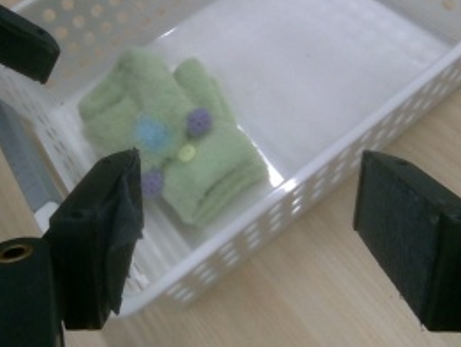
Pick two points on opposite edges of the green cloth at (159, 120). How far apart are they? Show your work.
Actual span ≈ 11.0 cm
Edge pixels: (117, 66), (225, 204)
Apparent span = sqrt((225 - 117)^2 + (204 - 66)^2) = 175 px
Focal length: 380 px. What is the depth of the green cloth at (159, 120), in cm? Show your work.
Depth = focal length * actual span / apparent span = 380 * 11.0 / 175 = 23.9 cm
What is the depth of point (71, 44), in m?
0.281
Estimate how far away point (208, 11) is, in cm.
32.6
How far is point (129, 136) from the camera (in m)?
0.224
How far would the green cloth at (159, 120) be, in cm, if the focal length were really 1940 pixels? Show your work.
Depth = focal length * actual span / apparent span = 1940 * 11.0 / 175 = 121.9 cm
